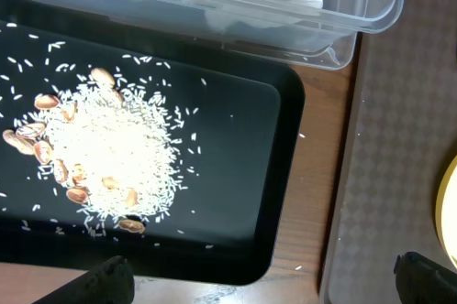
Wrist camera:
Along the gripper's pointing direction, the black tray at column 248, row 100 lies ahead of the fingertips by 20 centimetres.
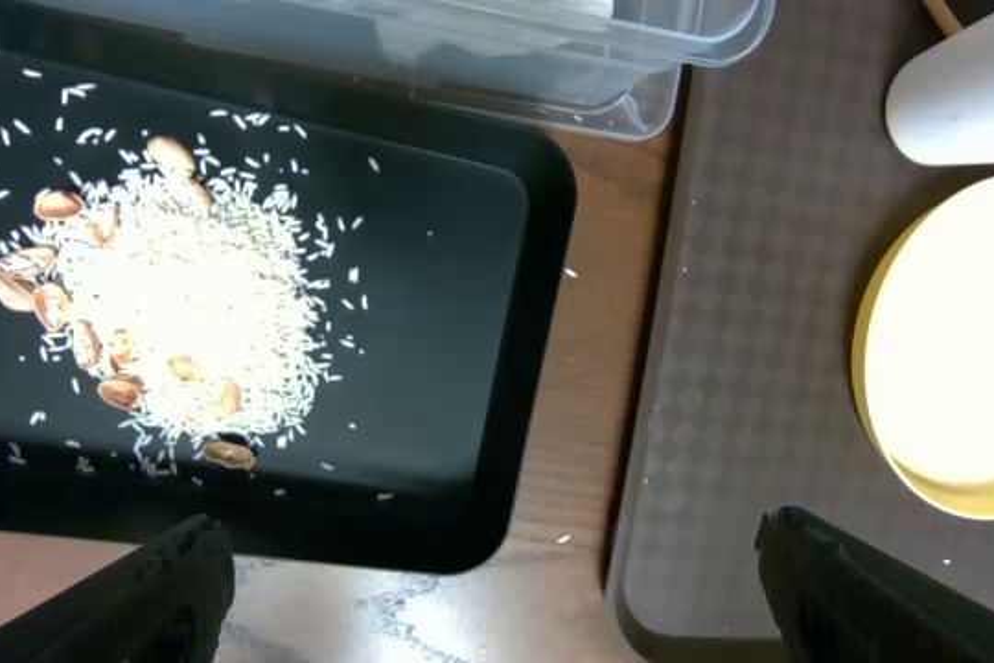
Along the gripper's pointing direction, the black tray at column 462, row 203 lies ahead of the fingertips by 20 centimetres.
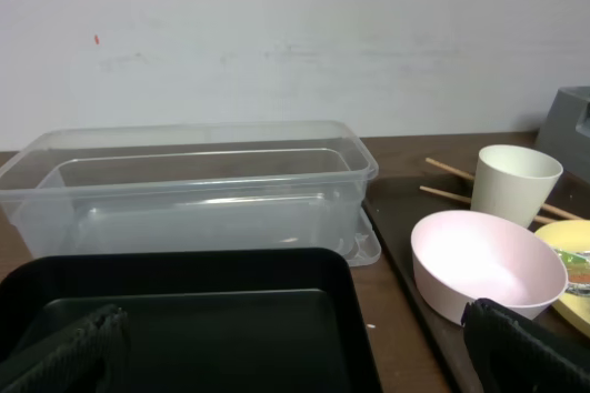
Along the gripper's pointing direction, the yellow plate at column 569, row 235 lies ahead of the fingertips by 25 centimetres.
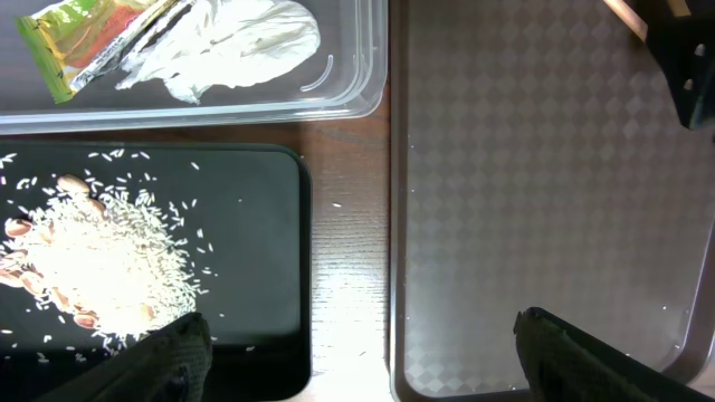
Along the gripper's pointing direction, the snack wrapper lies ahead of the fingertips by 15 centimetres.
